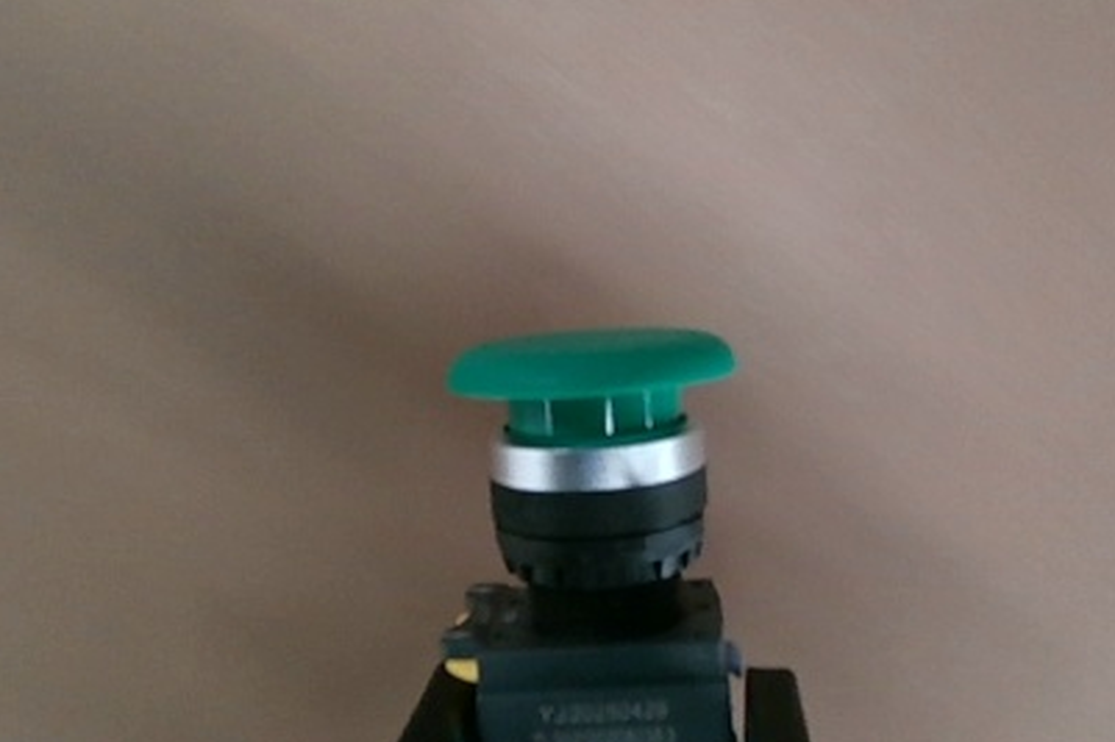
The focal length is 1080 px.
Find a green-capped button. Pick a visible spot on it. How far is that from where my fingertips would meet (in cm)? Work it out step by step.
Where the fingertips would meet: pixel (622, 732), depth ~ 16.4 cm
Green-capped button: pixel (579, 390), depth ~ 13.4 cm
Ahead = object depth - fingertip depth = 13.4 - 16.4 = -3.0 cm
Right of the fingertips ~ -0.3 cm
Down from the fingertips ~ -5.4 cm
Total distance = sqrt(ahead**2 + right**2 + down**2) = sqrt((-3.0)**2 + (-0.3)**2 + (-5.4)**2) = 6.2 cm
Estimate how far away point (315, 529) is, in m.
0.226
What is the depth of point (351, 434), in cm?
22.4
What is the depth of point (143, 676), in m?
0.227
